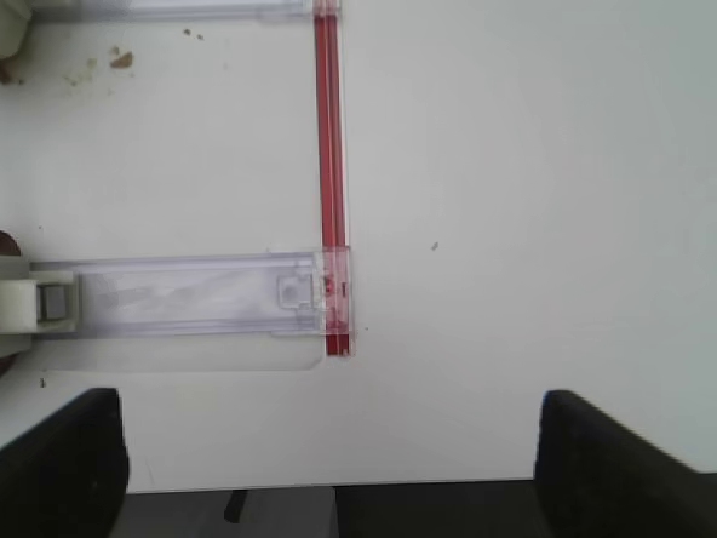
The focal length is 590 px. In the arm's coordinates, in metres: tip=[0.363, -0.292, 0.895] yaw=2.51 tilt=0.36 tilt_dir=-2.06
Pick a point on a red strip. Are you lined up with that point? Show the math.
Red strip: pixel (327, 55)
Spot straight below the gripper: (346, 341)
Gap right in the picture ≈ -0.009 m
Gap up in the picture ≈ 0.125 m
Picture right, in the arm's axes = (cos(yaw), sin(yaw)) = (cos(2.51), sin(2.51)) = (-0.807, 0.590)
Picture up, in the arm's axes = (-sin(yaw), cos(yaw)) = (-0.590, -0.807)
Move = gap right × picture right + gap up × picture up = -0.009 × (-0.807, 0.590) + 0.125 × (-0.590, -0.807) = (-0.066, -0.106) m
New position = tip + move = (0.363, -0.292) + (-0.066, -0.106) = (0.297, -0.398) m
Distance to move = √((-0.066)² + (-0.106)²) = 0.125 m
Lined up (within 0.02 m)? 0.125 ≥ 0.02, so no
